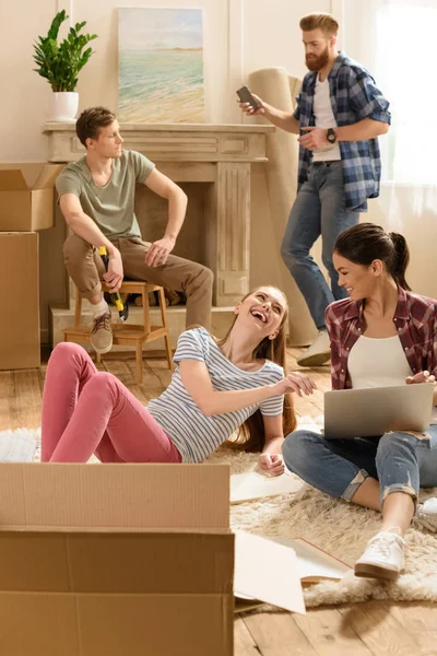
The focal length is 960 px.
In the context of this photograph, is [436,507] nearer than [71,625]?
No

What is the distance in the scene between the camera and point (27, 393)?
13.4 ft

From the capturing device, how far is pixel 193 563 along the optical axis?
1371 millimetres

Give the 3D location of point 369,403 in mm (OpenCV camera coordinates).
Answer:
(376, 188, 2379)

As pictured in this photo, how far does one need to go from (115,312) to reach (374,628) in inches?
128

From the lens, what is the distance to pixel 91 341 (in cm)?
438

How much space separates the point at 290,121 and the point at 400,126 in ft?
3.07

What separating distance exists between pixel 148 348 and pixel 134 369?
38cm

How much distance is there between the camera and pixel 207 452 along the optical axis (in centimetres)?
267

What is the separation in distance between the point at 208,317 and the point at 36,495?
3083mm

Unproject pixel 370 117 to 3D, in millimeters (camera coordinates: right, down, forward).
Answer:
(706, -974, 4438)

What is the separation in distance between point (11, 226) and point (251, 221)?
4.77 ft

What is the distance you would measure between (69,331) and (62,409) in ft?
6.87

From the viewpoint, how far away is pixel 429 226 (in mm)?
5609

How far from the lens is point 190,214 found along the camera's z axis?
18.0 ft

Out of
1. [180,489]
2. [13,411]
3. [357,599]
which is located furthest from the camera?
[13,411]

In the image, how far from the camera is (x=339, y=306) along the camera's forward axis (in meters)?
2.67

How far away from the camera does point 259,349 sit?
2.80 meters

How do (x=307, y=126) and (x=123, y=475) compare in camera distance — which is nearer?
(x=123, y=475)

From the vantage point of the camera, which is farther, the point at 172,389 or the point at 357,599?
the point at 172,389

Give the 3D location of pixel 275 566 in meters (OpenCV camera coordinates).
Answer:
(0.12, 0.49, 1.96)

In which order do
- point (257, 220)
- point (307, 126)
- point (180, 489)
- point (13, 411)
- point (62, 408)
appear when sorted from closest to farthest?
1. point (180, 489)
2. point (62, 408)
3. point (13, 411)
4. point (307, 126)
5. point (257, 220)

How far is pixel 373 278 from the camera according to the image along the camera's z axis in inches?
102
